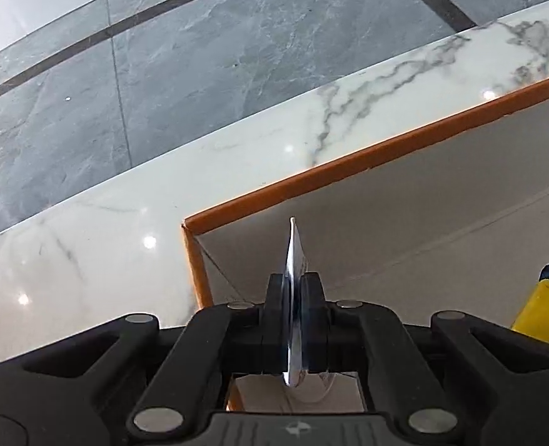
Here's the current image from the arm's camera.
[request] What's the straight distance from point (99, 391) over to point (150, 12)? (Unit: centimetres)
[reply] 114.8cm.
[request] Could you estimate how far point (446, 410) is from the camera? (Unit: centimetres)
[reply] 6.4cm.
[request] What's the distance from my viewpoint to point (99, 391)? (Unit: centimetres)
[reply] 6.9cm.
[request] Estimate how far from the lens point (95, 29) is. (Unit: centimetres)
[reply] 106.4cm.
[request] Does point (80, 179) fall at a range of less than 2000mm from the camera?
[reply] Yes.
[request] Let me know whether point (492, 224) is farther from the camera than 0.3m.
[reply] No.
